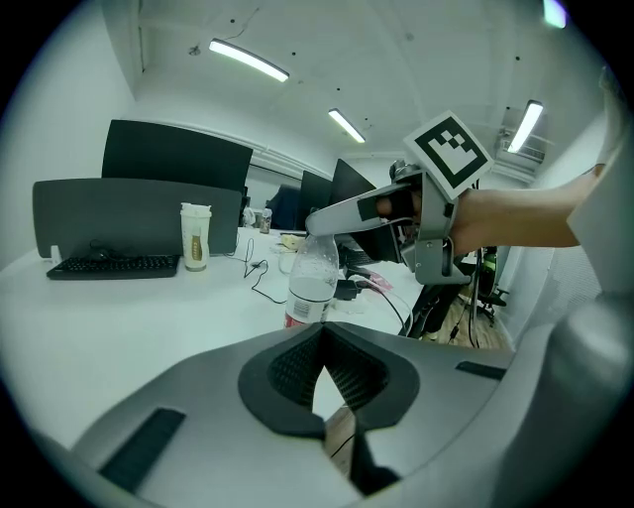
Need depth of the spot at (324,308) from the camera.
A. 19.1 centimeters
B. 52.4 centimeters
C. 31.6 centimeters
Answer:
A.
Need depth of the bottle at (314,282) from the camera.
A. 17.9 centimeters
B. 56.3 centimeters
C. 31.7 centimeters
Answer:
A.
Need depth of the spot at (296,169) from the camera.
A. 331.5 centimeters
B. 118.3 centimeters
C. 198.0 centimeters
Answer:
A.
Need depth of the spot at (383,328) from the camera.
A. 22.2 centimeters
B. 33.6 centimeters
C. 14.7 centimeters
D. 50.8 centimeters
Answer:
B.
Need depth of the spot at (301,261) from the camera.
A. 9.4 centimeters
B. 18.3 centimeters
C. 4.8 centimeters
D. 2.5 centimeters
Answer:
B.
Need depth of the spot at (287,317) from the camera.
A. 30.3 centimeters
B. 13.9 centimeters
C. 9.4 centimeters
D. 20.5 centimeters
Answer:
D.
